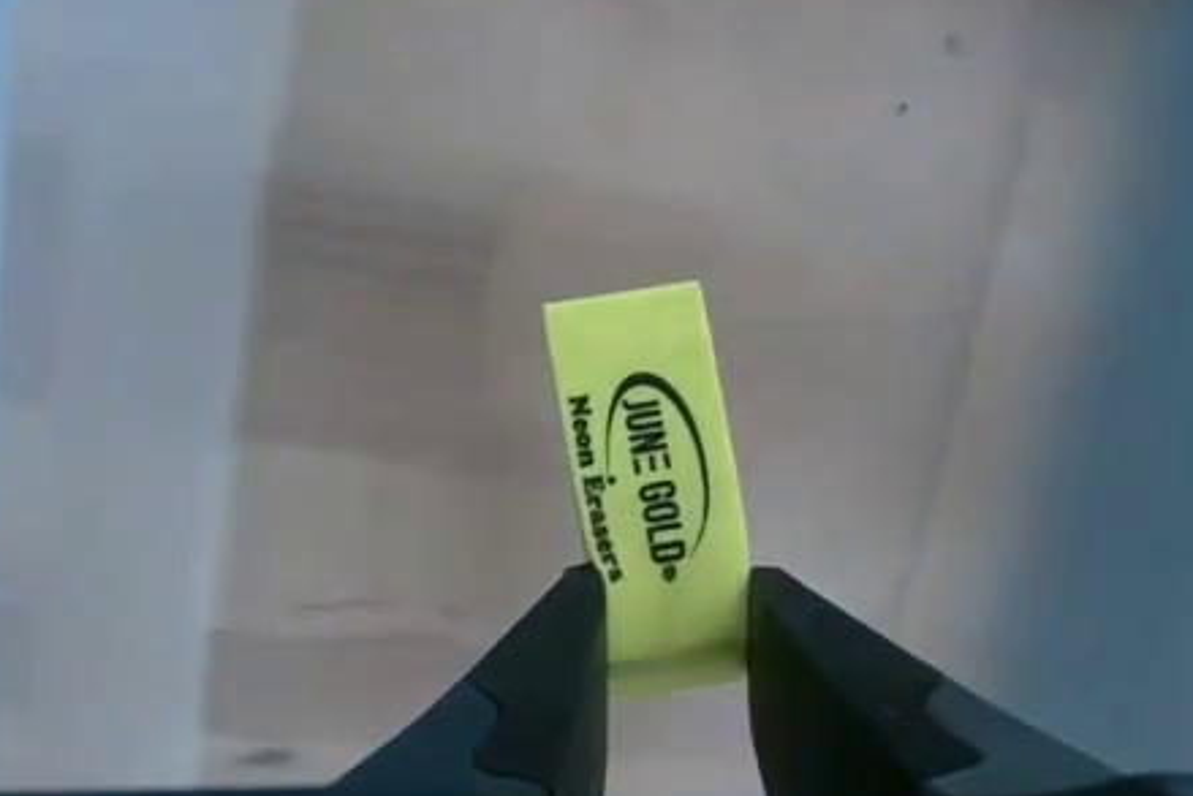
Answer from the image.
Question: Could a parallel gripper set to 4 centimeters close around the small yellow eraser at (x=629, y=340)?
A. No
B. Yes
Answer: B

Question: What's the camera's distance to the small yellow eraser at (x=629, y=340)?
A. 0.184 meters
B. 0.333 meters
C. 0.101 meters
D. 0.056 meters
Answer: C

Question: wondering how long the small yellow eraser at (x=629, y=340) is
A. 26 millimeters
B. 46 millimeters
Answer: B

